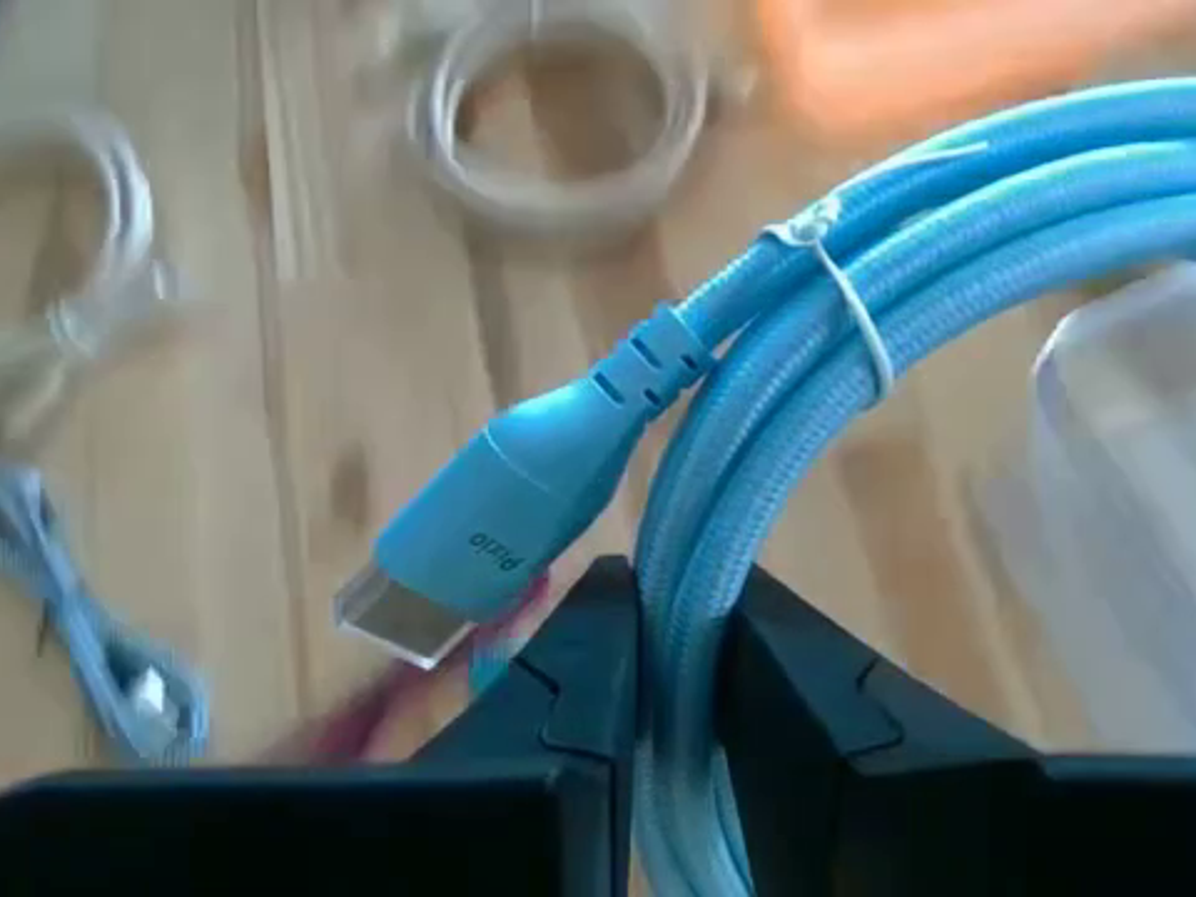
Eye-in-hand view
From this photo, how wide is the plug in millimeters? 18 mm
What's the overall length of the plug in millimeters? 58 mm
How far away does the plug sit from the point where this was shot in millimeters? 100 mm
